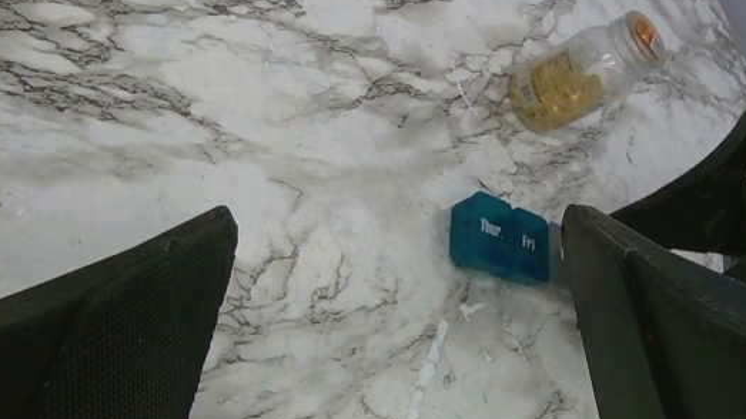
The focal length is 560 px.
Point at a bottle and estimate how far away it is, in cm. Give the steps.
Position in the image: (596, 66)
Edge pixels: (513, 108), (657, 36)
Size in the image = sqrt((657 - 513)^2 + (108 - 36)^2) = 161 px
Physical size ≈ 10.0 cm
Depth = focal length * physical size / size in the image = 560 * 10.0 / 161 = 34.8 cm
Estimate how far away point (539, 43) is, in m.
0.438
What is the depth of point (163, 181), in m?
0.223
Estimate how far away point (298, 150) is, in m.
0.267
